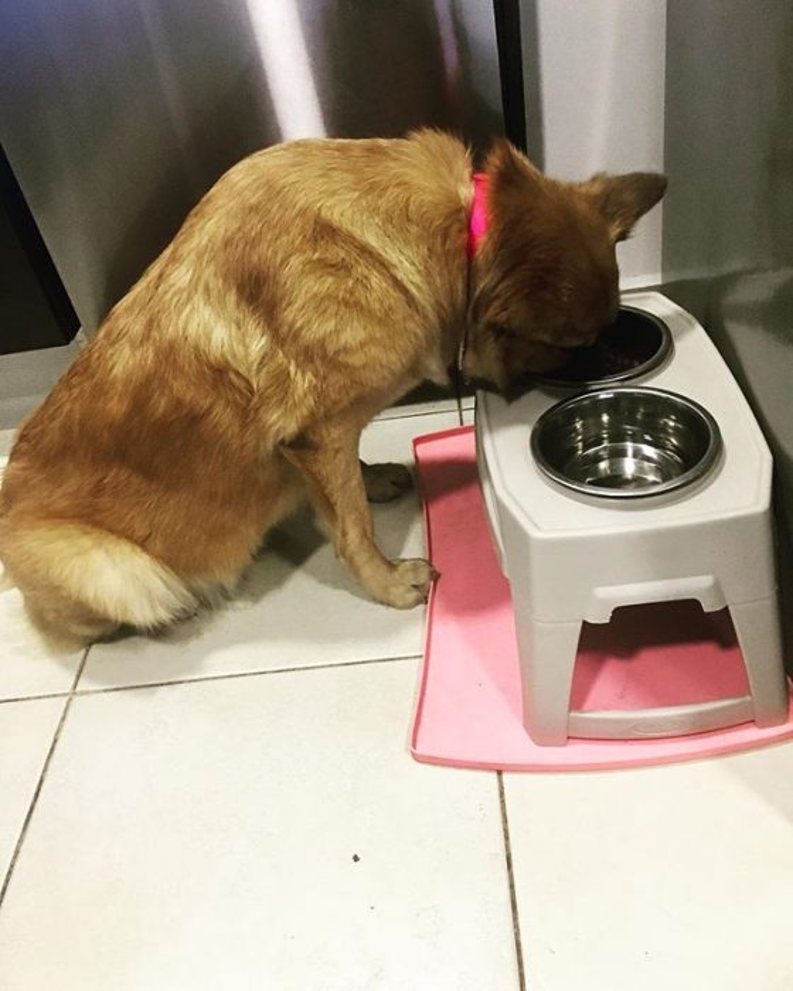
Prompt: Which is the more faraway one, the empty metal bowl at 626,442 or the white plastic feeder stand?
Response: The empty metal bowl

Prompt: Need the farther of point 101,166 and point 106,418 from the camera.
Response: Point 101,166

Prompt: What depth would a depth sensor at the camera report for the pink rubber mat?
Response: Approx. 1.50 m

Prompt: I want to know how far point 237,517 is from the camera.
Response: Approx. 1.57 m

Prompt: From the camera, how far is point 227,772?
Response: Approx. 1.50 m

